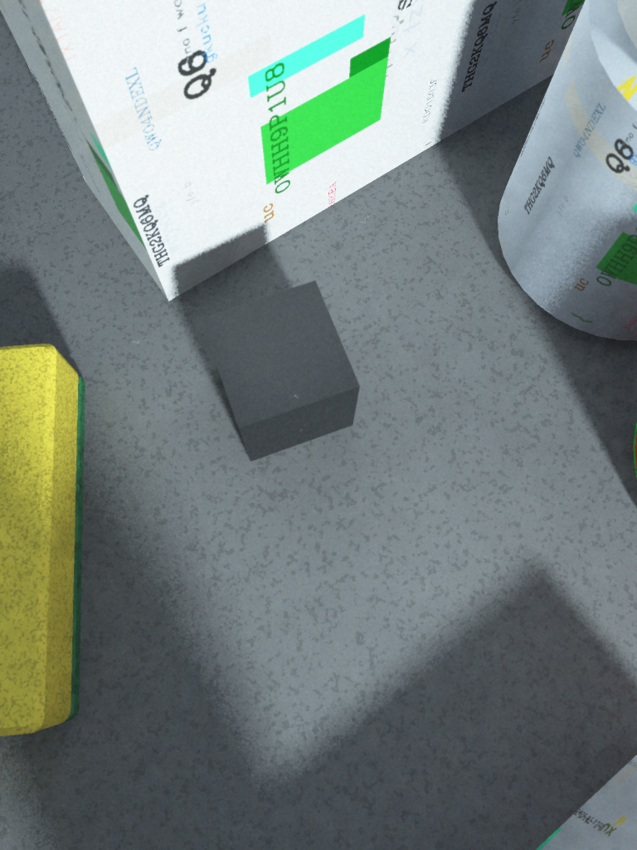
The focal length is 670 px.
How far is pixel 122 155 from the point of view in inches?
6.60

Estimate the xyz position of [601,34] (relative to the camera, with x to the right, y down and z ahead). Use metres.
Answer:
(0.067, -0.092, 0.157)

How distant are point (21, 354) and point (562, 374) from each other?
0.573 feet

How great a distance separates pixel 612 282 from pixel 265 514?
0.417 feet

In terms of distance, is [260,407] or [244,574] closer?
[260,407]

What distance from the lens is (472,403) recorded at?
225 millimetres

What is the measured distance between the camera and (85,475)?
0.217 metres

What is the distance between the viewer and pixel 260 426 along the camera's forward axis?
189 mm

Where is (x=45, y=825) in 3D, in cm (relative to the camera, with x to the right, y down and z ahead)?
(-7.6, 11.2, 18.6)

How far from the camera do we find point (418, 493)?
8.49 inches

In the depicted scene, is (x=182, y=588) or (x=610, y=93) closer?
(x=610, y=93)

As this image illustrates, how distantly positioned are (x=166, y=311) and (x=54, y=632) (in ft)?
0.367

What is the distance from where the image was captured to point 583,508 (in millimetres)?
215

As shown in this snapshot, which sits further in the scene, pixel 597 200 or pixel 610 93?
pixel 597 200

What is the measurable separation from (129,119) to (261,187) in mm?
60

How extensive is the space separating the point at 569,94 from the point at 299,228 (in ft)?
0.339

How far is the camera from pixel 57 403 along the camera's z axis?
0.648 feet

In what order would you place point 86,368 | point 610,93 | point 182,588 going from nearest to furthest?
point 610,93
point 182,588
point 86,368

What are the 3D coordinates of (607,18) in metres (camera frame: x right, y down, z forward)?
(0.068, -0.095, 0.157)

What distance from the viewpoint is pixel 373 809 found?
0.188 meters

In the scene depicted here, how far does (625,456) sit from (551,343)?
46 mm

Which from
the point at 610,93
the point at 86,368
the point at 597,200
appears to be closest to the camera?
the point at 610,93

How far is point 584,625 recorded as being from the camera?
20.3 cm
